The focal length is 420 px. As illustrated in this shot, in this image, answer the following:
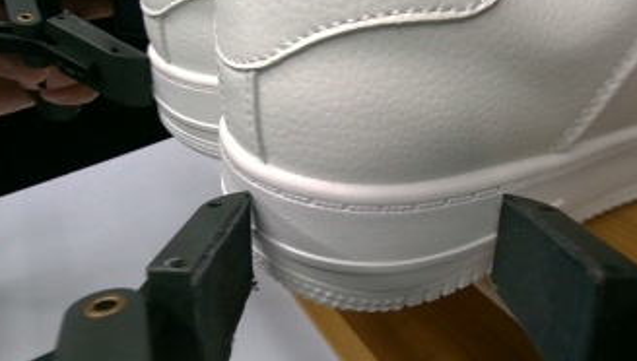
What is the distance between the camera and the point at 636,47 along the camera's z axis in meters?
0.116

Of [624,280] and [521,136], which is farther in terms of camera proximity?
[521,136]

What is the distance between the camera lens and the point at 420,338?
31.0cm

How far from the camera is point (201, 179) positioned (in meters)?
0.491

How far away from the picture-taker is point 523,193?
0.125 metres

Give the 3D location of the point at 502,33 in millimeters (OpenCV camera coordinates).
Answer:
(46, -37, 104)

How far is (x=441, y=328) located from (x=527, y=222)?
0.255 m

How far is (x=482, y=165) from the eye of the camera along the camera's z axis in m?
0.118

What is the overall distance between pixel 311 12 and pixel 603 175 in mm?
112

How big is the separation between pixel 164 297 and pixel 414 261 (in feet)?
0.257

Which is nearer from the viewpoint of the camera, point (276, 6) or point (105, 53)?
point (276, 6)

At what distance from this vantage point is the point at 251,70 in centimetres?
11.4

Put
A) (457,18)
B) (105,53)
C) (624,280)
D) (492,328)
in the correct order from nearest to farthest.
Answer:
(624,280) < (457,18) < (105,53) < (492,328)

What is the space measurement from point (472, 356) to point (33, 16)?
0.321 meters

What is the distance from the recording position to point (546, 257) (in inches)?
3.17

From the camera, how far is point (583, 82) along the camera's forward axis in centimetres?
11.7

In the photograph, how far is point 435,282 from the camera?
0.131 meters

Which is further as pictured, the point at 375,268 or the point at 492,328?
the point at 492,328

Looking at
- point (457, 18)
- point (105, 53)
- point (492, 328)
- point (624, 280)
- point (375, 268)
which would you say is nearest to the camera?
point (624, 280)

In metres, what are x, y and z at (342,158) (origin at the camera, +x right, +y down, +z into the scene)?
(0.007, -0.006, 0.113)

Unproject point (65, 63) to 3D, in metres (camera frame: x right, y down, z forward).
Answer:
(-0.103, -0.048, 0.176)

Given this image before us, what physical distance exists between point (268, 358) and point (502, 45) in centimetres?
28.0

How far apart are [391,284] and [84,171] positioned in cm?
50.1
